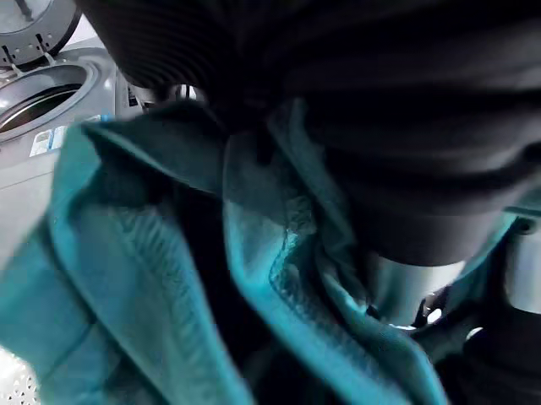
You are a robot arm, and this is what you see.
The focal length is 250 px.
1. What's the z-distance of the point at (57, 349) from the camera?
81 mm
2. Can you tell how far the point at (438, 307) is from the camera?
83 mm
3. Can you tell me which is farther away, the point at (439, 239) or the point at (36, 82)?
the point at (36, 82)
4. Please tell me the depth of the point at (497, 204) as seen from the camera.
59 mm
